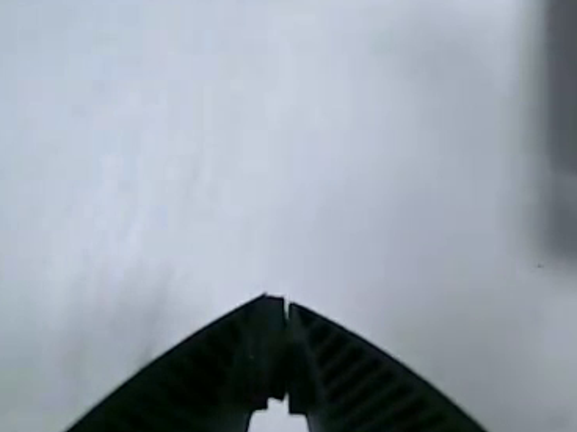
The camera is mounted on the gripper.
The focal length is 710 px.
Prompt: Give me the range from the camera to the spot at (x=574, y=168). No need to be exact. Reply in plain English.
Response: Roughly 0.21 m.

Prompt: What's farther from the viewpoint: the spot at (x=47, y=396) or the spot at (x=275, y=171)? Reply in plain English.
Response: That's the spot at (x=275, y=171).

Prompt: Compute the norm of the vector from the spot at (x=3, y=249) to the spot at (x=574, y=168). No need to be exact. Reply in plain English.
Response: 0.17 m or so.

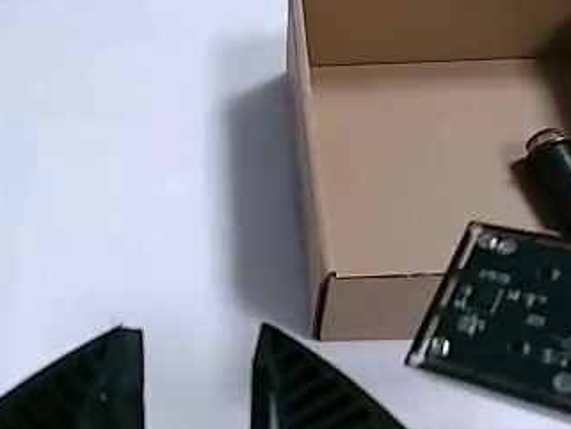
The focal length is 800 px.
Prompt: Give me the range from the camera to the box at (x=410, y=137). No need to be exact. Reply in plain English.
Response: Roughly 0.39 m.

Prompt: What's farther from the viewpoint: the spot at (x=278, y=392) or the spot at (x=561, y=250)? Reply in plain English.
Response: That's the spot at (x=561, y=250).

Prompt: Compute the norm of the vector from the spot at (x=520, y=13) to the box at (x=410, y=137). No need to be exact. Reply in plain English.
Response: 0.08 m or so.

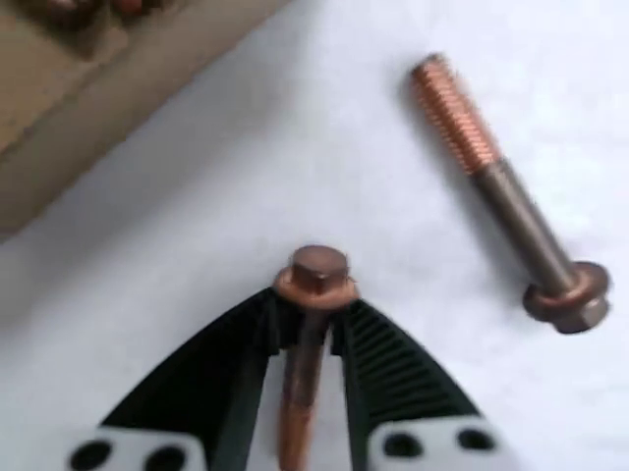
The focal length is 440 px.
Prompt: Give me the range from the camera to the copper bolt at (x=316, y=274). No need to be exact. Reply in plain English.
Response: Roughly 0.11 m.

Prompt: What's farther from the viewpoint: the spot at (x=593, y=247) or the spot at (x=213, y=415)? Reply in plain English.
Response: That's the spot at (x=593, y=247).

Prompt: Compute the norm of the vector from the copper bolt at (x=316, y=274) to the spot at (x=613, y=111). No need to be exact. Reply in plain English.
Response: 0.08 m or so.

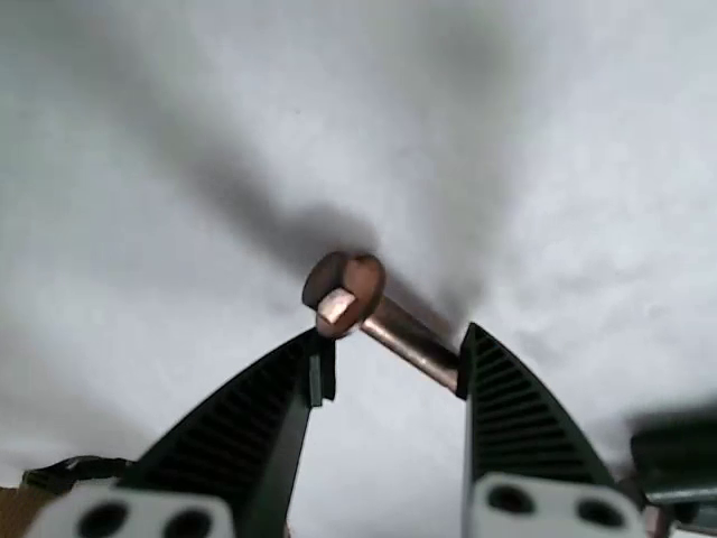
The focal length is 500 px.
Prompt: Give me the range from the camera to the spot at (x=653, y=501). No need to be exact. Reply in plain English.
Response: Roughly 0.14 m.

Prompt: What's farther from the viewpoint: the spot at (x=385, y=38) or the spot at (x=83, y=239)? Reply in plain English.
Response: That's the spot at (x=83, y=239).

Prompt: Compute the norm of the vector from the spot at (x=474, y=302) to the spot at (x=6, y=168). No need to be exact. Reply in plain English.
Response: 0.12 m or so.

